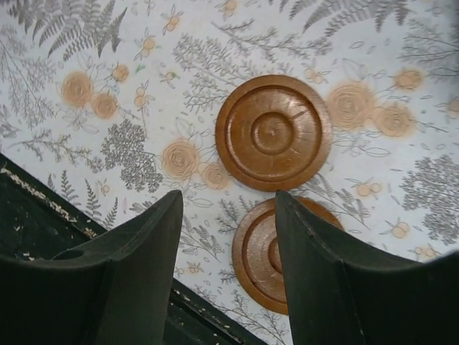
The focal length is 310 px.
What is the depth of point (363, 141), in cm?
28.4
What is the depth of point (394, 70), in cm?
27.9
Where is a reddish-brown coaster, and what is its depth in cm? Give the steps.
Location: (274, 125)
Edges: (215, 133), (331, 133)
Size in pixels = 331 − 215 = 116 px
Real size ≈ 10.7 cm
Distance from the camera = focal length × real size / size in pixels = 310 × 10.7 / 116 = 28.6 cm
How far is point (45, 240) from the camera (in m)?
0.35
